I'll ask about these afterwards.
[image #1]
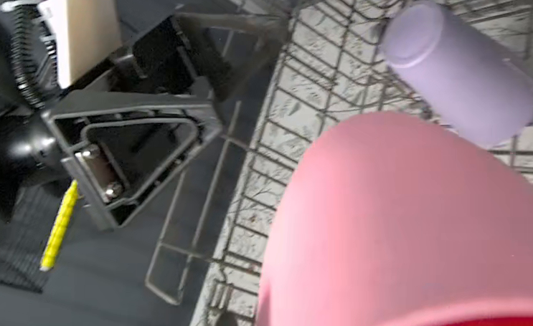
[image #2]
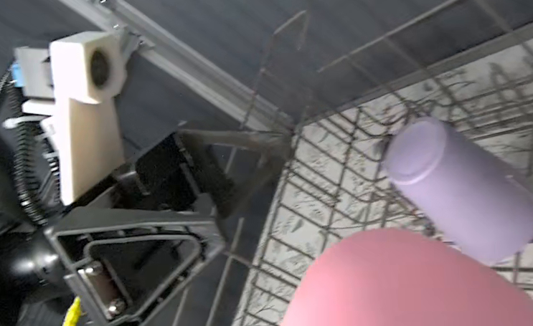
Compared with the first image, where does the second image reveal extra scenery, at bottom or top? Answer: Top.
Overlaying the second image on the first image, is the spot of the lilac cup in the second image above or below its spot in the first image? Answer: Below.
